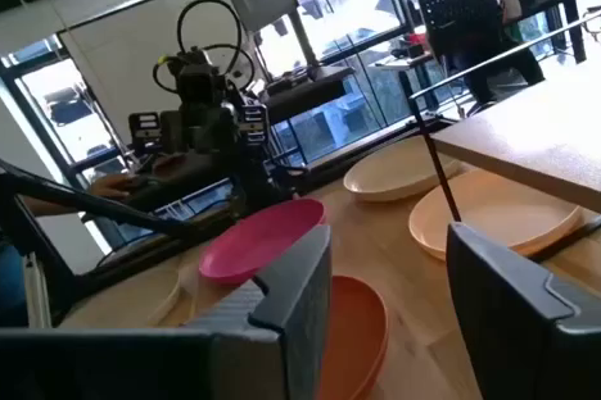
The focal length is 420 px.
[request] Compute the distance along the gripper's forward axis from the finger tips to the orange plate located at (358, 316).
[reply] 208 mm
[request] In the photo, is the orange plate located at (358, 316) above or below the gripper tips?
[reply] below
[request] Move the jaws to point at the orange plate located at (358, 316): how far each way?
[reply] left by 4 mm / down by 200 mm
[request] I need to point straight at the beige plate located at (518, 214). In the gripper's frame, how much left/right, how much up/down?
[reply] right by 171 mm / down by 151 mm
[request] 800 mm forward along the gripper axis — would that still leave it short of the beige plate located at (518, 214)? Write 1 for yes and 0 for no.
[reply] 0
